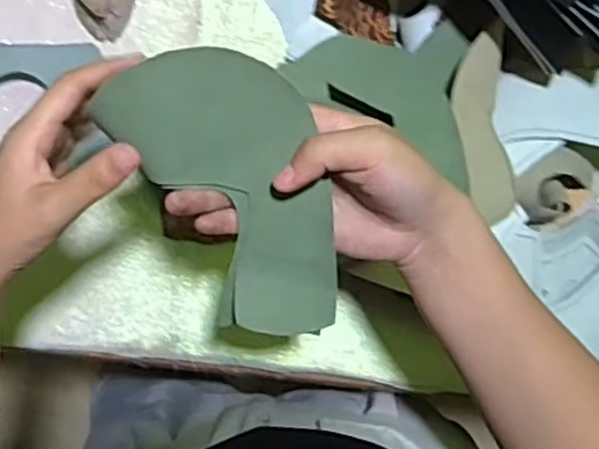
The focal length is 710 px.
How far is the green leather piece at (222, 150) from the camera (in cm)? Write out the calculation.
Opposite edges: (148, 58), (331, 325)
Actual size ≈ 16.2 cm
Size in pixels = √((331 - 148)² + (325 - 58)²) = 324 px
Distance = focal length × actual size / size in pixels = 710 × 16.2 / 324 = 35.5 cm
